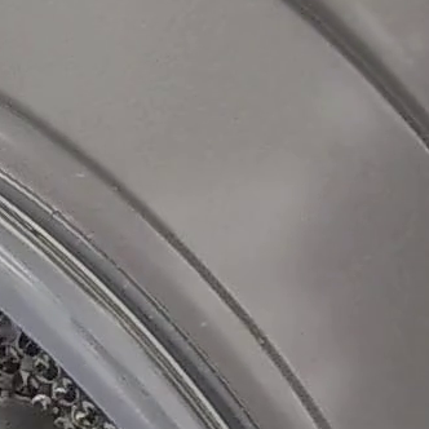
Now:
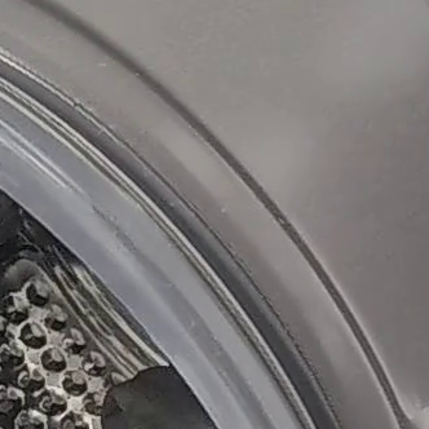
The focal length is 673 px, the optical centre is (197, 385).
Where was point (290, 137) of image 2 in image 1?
[267, 261]
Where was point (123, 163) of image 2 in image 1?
[101, 274]
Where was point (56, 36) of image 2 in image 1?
[32, 145]
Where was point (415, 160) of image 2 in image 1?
[394, 292]
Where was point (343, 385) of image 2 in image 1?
out of view
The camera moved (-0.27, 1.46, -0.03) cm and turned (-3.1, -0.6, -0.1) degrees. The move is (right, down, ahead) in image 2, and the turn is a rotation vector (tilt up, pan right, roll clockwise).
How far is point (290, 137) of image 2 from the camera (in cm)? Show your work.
Same point in image 1: (267, 261)
Lens distortion: too large to triangulate
Estimated depth ≈ 10.3 cm
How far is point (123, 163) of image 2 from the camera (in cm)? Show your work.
Same point in image 1: (101, 274)
Lens distortion: too large to triangulate
Estimated depth ≈ 12.3 cm
